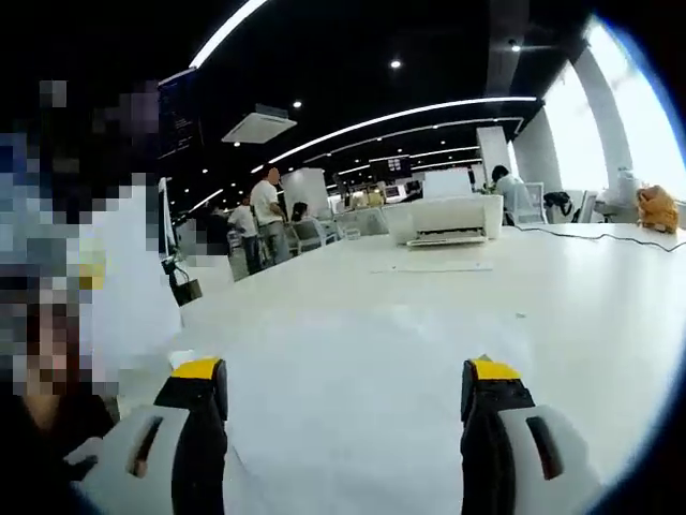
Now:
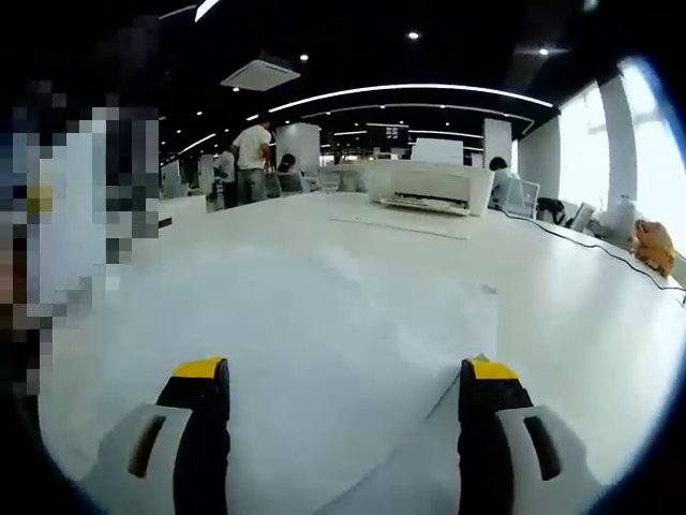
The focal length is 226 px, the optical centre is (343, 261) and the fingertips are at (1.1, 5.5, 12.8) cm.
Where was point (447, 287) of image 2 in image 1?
[484, 323]
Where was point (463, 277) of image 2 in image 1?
[496, 310]
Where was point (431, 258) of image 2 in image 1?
[468, 296]
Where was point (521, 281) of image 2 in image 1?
[543, 299]
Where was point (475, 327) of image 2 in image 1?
[511, 358]
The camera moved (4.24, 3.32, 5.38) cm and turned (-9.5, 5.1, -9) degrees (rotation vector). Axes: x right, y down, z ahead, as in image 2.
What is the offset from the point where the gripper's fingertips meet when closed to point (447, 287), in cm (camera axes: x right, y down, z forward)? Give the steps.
Match in image 1: (484, 323)
Lens distortion: too large to triangulate
Depth by eye ≈ 19.8 cm
Right of the camera ≈ 9.9 cm
Down from the camera ≈ 2.5 cm
From the fingertips = (right, down, depth) - fingertips = (9.9, 2.5, 19.8) - (1.1, 5.5, 12.8) = (8.8, -3.0, 7.0) cm
Would closing now pinch that exact spot? no
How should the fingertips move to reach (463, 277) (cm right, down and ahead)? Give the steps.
Match in image 1: (496, 310)
Lens distortion: too large to triangulate
Depth by eye ≈ 21.7 cm
Right of the camera ≈ 12.8 cm
Down from the camera ≈ 1.7 cm
From the fingertips = (right, down, depth) - fingertips = (12.8, 1.7, 21.7) - (1.1, 5.5, 12.8) = (11.7, -3.8, 8.9) cm
Would closing now pinch that exact spot? no
